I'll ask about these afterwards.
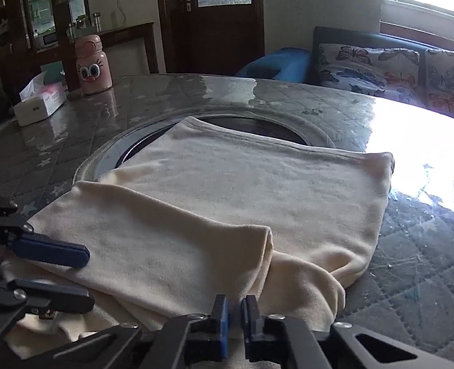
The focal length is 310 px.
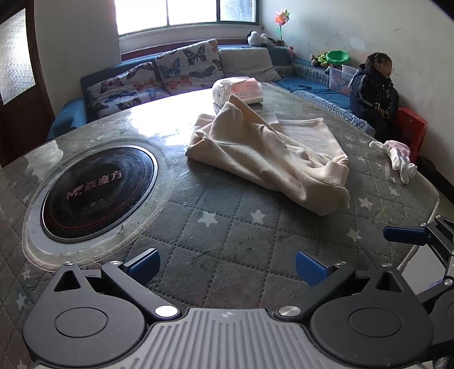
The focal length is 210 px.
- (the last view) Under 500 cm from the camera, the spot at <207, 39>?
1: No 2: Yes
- 2
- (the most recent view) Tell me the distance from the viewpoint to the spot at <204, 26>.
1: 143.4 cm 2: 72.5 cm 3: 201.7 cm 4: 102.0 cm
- 3
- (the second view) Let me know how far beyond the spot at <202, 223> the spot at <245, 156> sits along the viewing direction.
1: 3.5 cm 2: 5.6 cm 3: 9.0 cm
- 2
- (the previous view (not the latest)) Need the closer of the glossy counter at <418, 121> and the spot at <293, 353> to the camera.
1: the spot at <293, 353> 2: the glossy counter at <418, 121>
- 1
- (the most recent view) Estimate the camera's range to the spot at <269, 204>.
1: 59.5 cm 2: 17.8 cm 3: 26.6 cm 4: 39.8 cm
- 3
